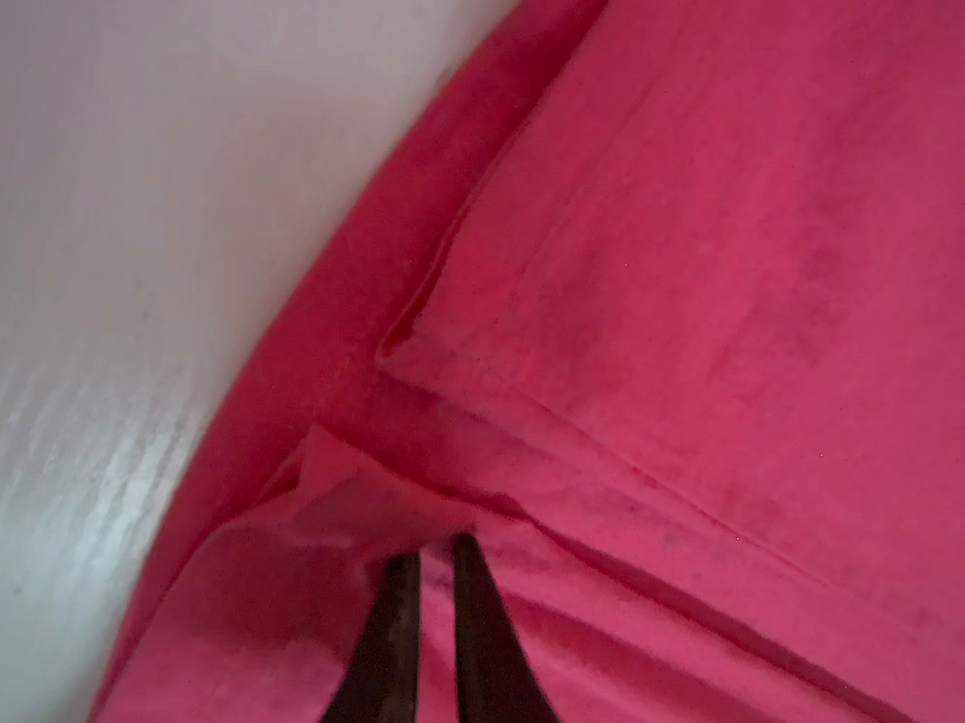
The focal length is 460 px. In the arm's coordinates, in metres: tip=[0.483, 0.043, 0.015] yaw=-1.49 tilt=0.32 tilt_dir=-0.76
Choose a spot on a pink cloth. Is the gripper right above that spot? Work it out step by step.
Pink cloth: at (728, 219)
Going straight down, the gripper lands at: (430, 570)
Gap right in the picture ≈ 0.059 m
Gap up in the picture ≈ 0.065 m
Picture right, in the arm's axes = (cos(yaw), sin(yaw)) = (cos(-1.49), sin(-1.49)) = (0.081, -0.997)
Picture up, in the arm's axes = (-sin(yaw), cos(yaw)) = (0.997, 0.081)
Move = gap right × picture right + gap up × picture up = 0.059 × (0.081, -0.997) + 0.065 × (0.997, 0.081) = (0.070, -0.054) m
Target = tip + move = (0.483, 0.043) + (0.070, -0.054) = (0.553, -0.011) m
Distance to move = √(0.070² + (-0.054)²) = 0.088 m
Lined up (within 0.02 m)? 0.088 ≥ 0.02, so no
